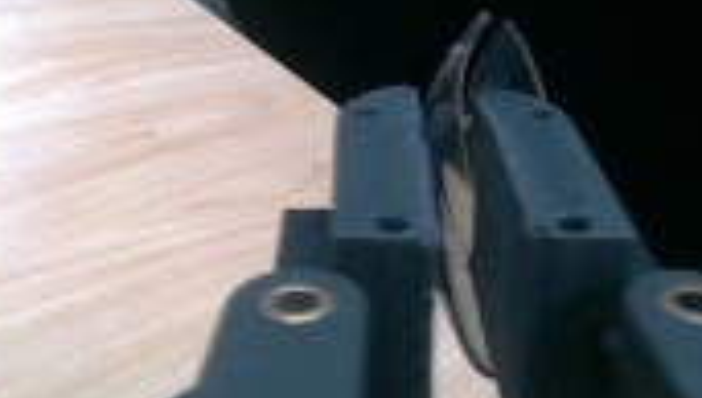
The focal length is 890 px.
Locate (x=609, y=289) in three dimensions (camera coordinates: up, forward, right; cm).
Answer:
(-0.8, 7.9, 2.3)

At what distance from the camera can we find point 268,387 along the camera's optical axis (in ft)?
0.20

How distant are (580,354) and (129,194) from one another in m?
0.36

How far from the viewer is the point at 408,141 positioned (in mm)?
96

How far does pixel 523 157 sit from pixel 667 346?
3.1cm

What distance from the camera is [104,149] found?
1.455 ft

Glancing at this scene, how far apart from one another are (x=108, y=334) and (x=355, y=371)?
0.997ft

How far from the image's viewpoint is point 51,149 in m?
0.43

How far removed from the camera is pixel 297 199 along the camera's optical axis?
0.47 metres

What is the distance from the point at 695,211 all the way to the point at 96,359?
0.97 meters

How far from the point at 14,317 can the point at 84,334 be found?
0.087 ft

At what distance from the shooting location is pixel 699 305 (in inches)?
2.81

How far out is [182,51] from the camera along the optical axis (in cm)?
55.0

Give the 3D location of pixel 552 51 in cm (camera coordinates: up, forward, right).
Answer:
(20.7, 122.8, 28.0)

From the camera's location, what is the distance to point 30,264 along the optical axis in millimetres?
365

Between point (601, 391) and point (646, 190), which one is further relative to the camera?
point (646, 190)

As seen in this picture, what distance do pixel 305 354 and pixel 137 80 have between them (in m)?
0.46

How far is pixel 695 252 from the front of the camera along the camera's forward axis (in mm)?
1154

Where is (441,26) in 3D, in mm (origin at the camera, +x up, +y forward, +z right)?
(265, 1347, 138)
